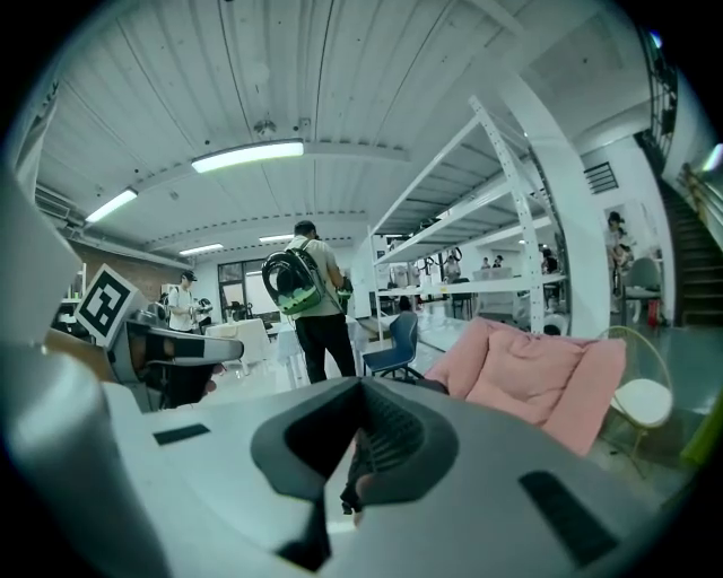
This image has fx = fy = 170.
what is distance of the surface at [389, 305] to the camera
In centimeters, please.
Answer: 532.1 cm or so.
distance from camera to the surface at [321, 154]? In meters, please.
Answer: Somewhere near 1.599 m.
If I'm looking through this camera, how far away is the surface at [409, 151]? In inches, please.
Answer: It's roughly 73.2 in from the lens.
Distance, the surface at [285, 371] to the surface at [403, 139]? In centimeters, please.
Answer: Looks like 355.2 cm.
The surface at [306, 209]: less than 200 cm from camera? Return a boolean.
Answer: False
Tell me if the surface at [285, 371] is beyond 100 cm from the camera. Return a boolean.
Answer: True
